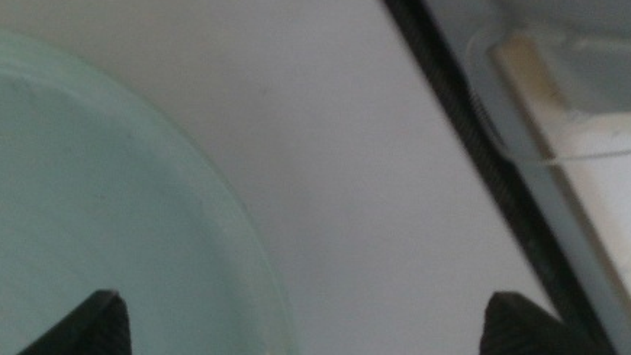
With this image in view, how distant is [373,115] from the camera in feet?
0.543

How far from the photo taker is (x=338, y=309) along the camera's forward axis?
0.551 feet

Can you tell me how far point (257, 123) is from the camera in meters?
0.165

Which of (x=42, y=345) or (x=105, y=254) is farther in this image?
(x=105, y=254)

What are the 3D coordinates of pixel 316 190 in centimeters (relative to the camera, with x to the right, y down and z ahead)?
(0.0, 0.3, 16.6)

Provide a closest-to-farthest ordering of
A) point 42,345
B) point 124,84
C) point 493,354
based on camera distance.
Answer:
1. point 42,345
2. point 493,354
3. point 124,84

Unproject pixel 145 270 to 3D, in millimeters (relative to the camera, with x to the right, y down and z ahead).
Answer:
(-44, 24, 166)

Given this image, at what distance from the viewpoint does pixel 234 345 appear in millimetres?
169

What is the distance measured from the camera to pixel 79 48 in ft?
0.531

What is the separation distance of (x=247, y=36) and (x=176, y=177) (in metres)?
0.040

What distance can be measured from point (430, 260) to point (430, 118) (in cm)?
3.6

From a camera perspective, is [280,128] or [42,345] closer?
[42,345]

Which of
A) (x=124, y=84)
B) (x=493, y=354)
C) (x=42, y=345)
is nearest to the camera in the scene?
(x=42, y=345)

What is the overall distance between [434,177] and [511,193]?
1.11 inches

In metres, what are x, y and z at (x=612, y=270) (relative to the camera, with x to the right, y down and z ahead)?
(0.079, 0.025, 0.184)

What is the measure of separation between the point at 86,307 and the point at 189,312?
0.065 m

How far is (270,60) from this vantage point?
0.164 metres

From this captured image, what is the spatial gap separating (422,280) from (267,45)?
0.071 meters

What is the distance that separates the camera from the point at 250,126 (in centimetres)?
16.5

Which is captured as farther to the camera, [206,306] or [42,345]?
[206,306]

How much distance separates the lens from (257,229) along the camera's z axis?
0.166 m

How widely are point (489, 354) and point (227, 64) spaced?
92 mm

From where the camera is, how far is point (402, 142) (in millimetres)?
166
